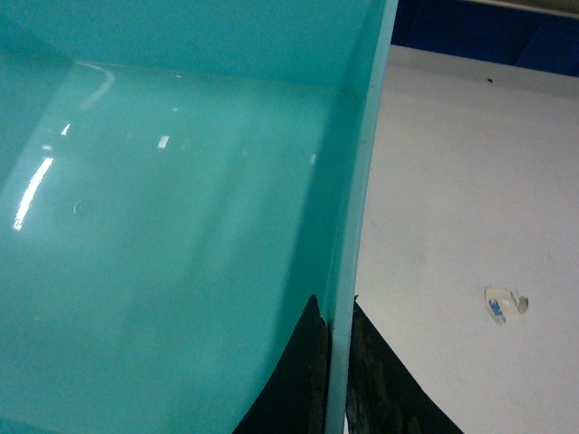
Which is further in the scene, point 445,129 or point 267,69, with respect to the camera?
point 445,129

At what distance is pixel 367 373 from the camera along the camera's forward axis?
71mm

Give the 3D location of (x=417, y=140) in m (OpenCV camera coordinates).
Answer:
(0.114, -0.068, 0.323)

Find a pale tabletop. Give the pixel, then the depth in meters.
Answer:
(453, 180), 0.301 meters

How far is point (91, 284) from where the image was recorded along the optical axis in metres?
0.199

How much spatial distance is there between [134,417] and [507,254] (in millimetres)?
264

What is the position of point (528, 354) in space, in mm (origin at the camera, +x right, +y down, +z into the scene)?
(159, 92, 236)

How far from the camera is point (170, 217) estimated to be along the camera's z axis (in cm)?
21.0

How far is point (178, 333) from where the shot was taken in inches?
7.25

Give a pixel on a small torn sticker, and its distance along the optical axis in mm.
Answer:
(505, 304), 250 mm

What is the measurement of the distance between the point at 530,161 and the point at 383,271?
0.170 m

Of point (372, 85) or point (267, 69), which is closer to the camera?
point (372, 85)

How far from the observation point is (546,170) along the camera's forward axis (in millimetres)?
303

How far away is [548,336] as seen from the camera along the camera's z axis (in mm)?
241

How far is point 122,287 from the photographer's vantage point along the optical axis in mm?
196

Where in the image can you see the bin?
(182, 226)

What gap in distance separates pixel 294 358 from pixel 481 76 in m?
0.391

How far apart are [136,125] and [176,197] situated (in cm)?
6.1

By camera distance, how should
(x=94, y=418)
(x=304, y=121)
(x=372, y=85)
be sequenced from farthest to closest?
(x=304, y=121) → (x=94, y=418) → (x=372, y=85)

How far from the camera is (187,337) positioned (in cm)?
18.3
